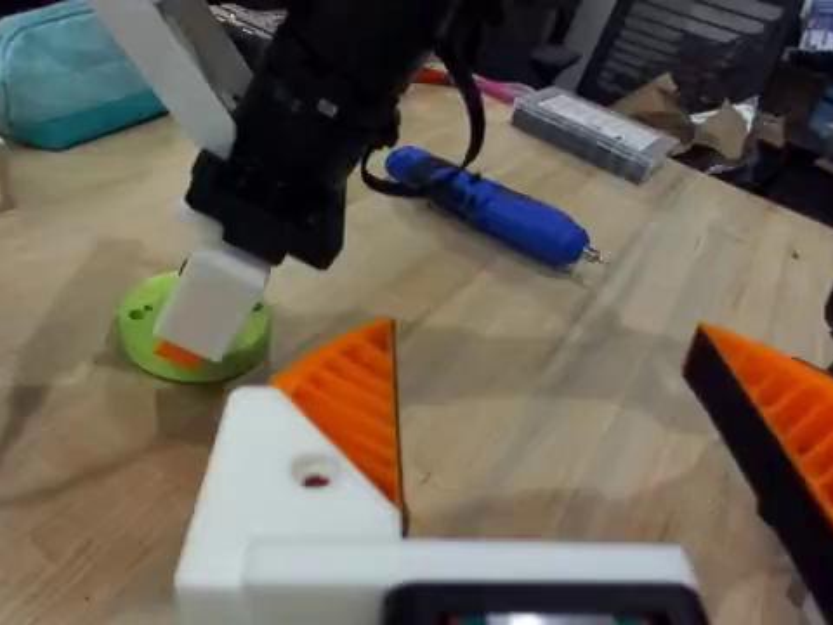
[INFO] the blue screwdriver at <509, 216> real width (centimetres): 4.3
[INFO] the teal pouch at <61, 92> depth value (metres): 0.518
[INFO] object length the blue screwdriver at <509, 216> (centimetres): 22.0
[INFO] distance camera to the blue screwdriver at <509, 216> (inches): 21.9
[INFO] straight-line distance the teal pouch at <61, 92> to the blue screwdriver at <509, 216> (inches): 15.3
